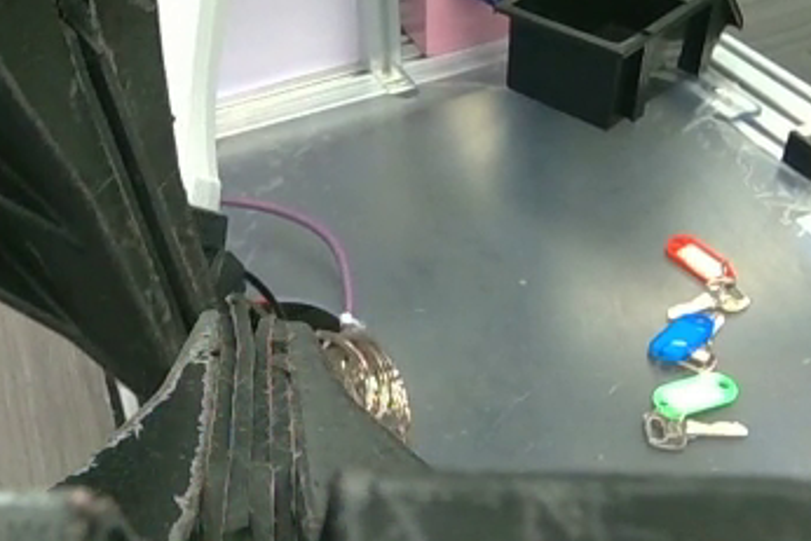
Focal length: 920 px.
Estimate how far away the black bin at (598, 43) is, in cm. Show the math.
Physical span: about 15.2 cm
Edges: (514, 90), (685, 0)
Span in the image = sqrt((685 - 514)^2 + (90 - 0)^2) = 193 px
Depth = focal length * physical span / span in the image = 920 * 15.2 / 193 = 72.5 cm
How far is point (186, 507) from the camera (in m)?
0.072
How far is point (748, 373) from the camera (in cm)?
52.3
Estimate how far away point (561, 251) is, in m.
0.620
